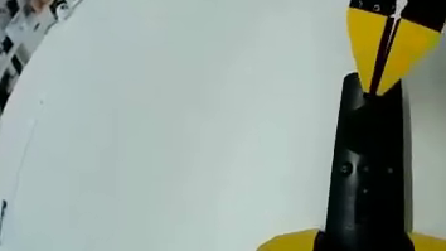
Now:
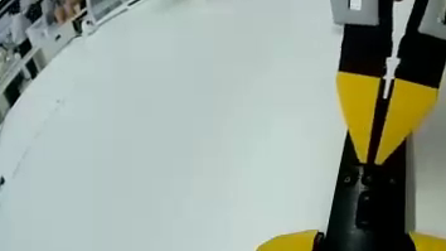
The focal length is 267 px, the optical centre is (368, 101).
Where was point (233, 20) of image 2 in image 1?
out of view
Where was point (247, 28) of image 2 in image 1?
out of view
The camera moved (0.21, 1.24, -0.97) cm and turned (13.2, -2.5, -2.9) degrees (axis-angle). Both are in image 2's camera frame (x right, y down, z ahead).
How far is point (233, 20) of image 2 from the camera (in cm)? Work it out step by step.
Same point in image 1: out of view, so can't triangulate
Estimated depth ~ 35.4 cm
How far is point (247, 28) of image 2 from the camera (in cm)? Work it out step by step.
Same point in image 1: out of view, so can't triangulate
Estimated depth ~ 32.6 cm
